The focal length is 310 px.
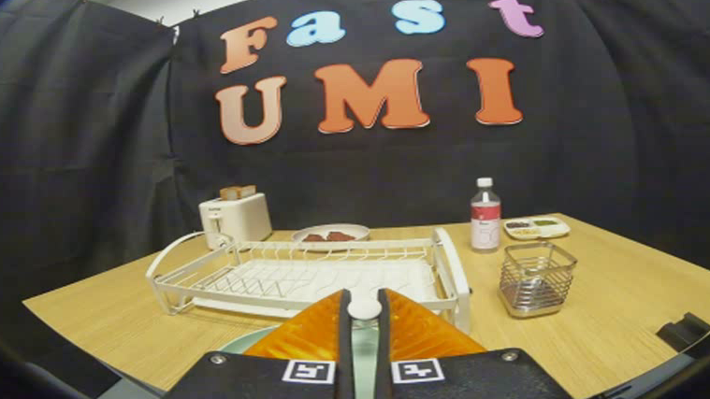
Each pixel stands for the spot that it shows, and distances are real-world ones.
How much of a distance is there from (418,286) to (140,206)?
3.216 feet

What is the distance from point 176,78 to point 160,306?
103.3cm

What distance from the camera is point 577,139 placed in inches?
30.97

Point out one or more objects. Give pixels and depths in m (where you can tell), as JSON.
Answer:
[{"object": "white rack", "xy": [310, 277], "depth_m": 0.559}, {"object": "table", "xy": [619, 343]}, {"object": "pale plate", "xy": [244, 340]}, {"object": "small white spoon", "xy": [363, 309]}, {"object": "wire basket", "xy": [538, 277]}]

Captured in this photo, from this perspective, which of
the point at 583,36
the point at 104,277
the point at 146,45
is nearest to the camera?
the point at 104,277

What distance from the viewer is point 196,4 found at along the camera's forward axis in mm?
1084

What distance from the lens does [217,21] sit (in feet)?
3.067

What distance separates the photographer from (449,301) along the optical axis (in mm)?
303

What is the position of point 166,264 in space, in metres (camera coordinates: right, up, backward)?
(-0.497, -0.204, -0.684)

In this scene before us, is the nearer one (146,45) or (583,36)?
(583,36)

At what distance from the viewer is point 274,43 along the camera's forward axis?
90.9 centimetres

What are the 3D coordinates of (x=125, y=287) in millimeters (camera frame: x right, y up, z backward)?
(-515, -235, -522)

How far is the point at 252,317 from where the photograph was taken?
1.394ft

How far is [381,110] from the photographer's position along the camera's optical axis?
88.4 centimetres

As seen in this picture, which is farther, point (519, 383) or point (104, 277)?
point (104, 277)

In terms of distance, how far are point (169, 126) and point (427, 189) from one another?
1017 mm

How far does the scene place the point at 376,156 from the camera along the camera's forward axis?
0.909 meters

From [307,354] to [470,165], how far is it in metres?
0.876
